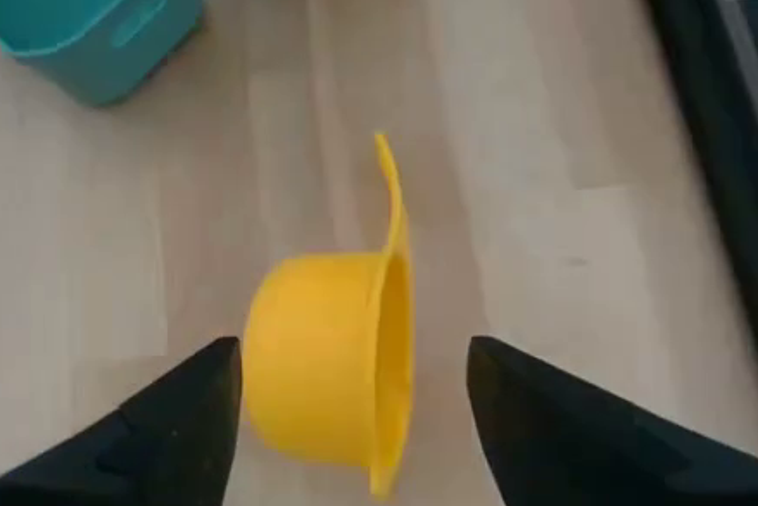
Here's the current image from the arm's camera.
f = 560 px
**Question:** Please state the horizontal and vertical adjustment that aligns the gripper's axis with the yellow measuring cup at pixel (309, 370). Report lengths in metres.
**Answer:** 0.009 to the left / 0.021 down

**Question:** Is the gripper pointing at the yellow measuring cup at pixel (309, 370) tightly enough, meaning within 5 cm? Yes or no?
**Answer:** Yes

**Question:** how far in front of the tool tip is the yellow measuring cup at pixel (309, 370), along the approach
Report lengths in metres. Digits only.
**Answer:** 0.040

